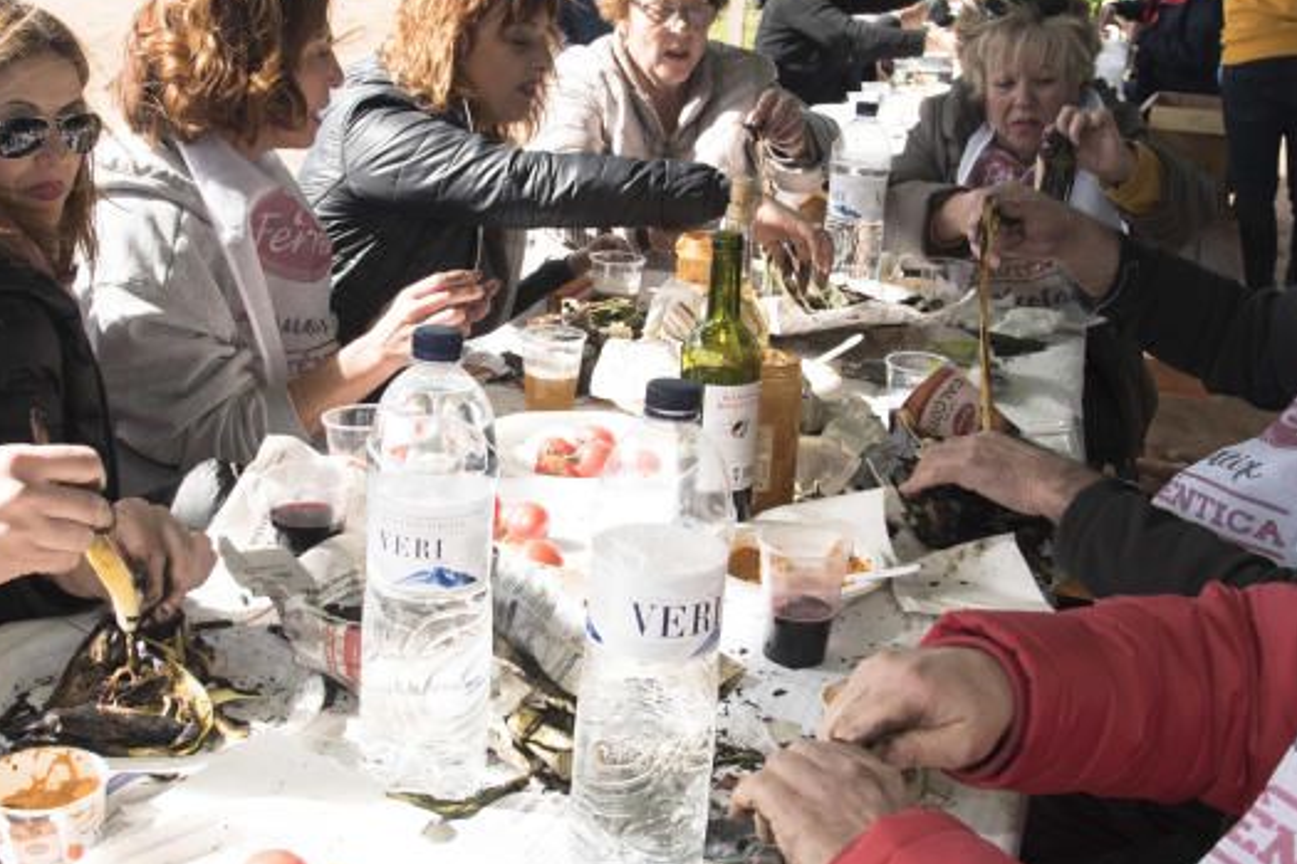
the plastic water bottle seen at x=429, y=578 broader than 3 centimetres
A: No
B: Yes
B

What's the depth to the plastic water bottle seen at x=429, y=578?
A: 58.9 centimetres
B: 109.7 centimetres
B

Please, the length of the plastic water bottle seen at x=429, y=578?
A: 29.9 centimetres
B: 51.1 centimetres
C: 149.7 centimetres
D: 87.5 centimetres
A

